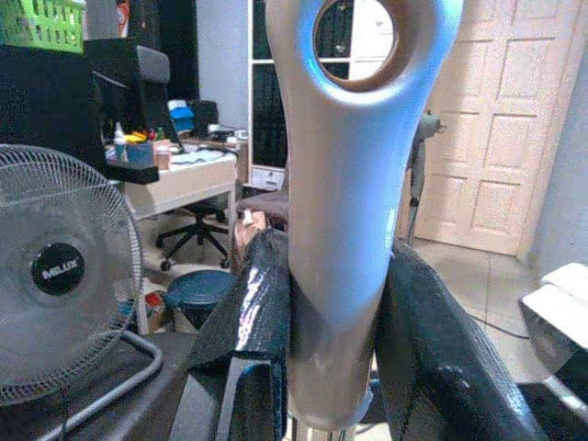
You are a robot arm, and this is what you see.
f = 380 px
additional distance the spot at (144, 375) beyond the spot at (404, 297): 782 millimeters
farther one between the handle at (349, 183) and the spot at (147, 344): the spot at (147, 344)
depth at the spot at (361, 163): 63 millimeters
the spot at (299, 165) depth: 66 millimeters
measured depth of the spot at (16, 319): 666 millimeters
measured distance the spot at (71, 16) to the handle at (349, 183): 1140 millimeters
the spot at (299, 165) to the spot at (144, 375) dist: 933 millimeters
